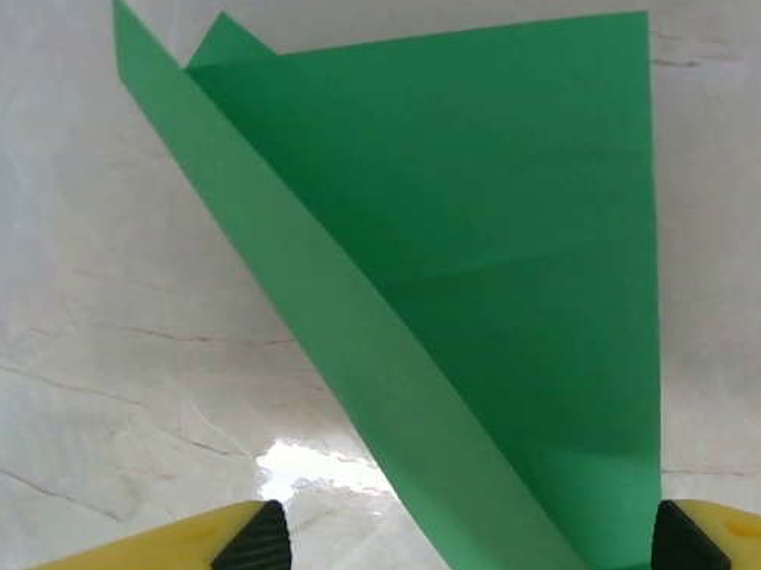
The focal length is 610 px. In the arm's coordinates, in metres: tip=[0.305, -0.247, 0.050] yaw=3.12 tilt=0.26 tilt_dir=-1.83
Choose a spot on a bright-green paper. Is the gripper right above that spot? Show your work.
Bright-green paper: pixel (489, 287)
Going straight down, the gripper lands at: (459, 455)
Error right in the image ≈ 0.006 m
Error up in the image ≈ 0.033 m
Image right, in the arm's axes = (cos(yaw), sin(yaw)) = (cos(3.12), sin(3.12)) = (-1.000, 0.022)
Image up, in the arm's axes = (-sin(yaw), cos(yaw)) = (-0.022, -1.000)
Move = error right · image right + error up · image up = 0.006 · (-1.000, 0.022) + 0.033 · (-0.022, -1.000) = (-0.007, -0.033) m
New position = tip + move = (0.305, -0.247) + (-0.007, -0.033) = (0.298, -0.280) m
Length of the move = √((-0.007)² + (-0.033)²) = 0.034 m
Lined up (within 0.02 m)? 0.034 ≥ 0.02, so no
